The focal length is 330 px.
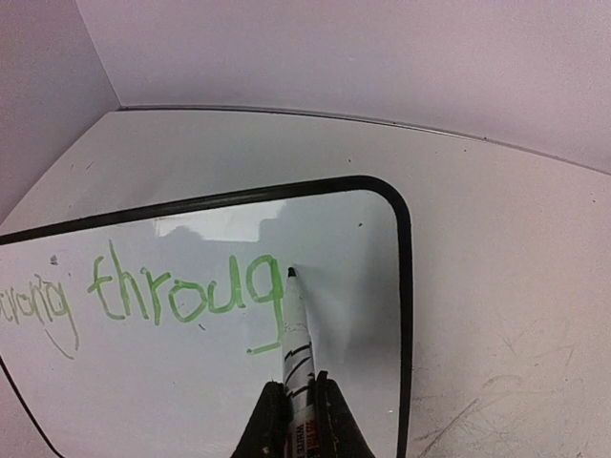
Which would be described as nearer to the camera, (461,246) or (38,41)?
(461,246)

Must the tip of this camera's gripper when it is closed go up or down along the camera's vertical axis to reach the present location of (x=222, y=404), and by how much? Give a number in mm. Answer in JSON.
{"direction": "down", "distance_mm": 45}

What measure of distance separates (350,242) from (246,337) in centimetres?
6.7

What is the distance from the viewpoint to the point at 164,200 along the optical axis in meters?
0.443

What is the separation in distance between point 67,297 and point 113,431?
107 millimetres

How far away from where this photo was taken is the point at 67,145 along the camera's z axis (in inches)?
25.00

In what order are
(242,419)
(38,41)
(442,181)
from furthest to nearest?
(38,41)
(442,181)
(242,419)

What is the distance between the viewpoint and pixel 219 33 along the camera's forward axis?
50.5 centimetres

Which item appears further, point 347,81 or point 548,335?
point 347,81

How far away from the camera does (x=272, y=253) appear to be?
14.0cm

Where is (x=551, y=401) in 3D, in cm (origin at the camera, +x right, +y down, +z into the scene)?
(22.4, 15.2, 20.4)

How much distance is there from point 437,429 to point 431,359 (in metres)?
0.064

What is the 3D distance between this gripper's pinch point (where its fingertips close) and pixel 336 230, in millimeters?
67

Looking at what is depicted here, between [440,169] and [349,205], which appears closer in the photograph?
[349,205]

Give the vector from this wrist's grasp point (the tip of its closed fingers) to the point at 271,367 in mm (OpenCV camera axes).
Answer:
(-16, 17, 60)

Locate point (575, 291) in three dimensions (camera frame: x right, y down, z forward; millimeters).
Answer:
(298, 66, 263)

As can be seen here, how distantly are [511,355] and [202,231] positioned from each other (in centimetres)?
28.1

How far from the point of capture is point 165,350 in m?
0.156

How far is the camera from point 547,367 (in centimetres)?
22.5

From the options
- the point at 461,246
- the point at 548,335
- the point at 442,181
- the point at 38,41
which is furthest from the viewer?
the point at 38,41

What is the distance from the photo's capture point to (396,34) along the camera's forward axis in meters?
0.404

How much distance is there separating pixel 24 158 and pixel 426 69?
31.62 inches

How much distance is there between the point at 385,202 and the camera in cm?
13.2

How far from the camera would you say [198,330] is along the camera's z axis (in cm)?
15.1

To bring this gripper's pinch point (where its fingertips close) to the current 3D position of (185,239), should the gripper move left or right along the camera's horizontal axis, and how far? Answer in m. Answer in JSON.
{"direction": "left", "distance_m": 0.053}

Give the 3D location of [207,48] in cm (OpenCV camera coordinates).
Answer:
(-17.1, -34.1, 53.6)

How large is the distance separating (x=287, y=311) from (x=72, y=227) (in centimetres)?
12.0
